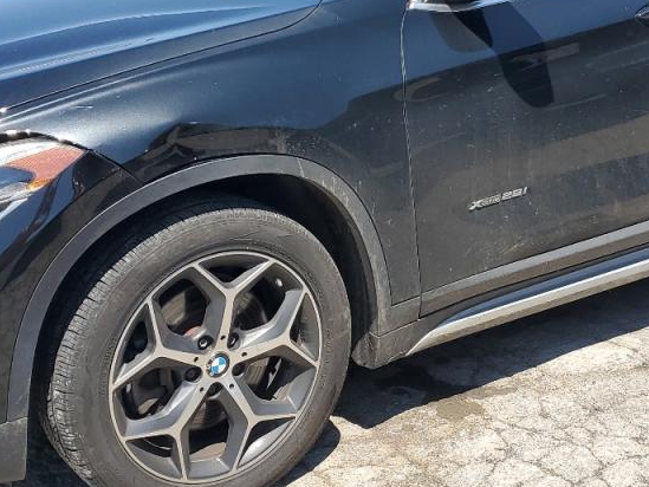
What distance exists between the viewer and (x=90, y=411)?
2.62 meters

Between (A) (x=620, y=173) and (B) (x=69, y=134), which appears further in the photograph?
(A) (x=620, y=173)

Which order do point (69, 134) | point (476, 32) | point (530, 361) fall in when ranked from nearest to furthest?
point (69, 134)
point (476, 32)
point (530, 361)

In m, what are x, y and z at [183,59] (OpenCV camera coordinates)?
(-0.33, -0.44, 2.69)

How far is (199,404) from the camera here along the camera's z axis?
9.23ft

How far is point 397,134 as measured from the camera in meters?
2.91

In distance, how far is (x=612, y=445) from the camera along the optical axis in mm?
3218

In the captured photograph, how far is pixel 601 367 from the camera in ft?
12.1

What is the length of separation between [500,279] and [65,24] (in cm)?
139

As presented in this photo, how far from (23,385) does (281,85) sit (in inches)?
35.8

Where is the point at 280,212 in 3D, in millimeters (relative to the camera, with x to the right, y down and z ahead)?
(-110, -81, 2893)

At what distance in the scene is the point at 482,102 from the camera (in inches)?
119

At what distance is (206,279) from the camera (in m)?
2.72

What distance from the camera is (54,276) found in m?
2.51

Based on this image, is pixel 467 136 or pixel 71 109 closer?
pixel 71 109

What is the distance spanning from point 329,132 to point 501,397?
1.15 metres

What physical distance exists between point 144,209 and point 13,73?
43 centimetres

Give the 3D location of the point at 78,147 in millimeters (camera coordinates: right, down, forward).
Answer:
(-535, -212, 2494)

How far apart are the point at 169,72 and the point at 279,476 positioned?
42.7 inches

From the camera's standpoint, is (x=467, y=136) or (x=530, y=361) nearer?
(x=467, y=136)

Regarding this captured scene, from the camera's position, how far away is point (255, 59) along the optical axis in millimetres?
2745

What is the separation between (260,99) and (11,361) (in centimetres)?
82

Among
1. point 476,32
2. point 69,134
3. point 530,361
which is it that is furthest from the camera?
point 530,361
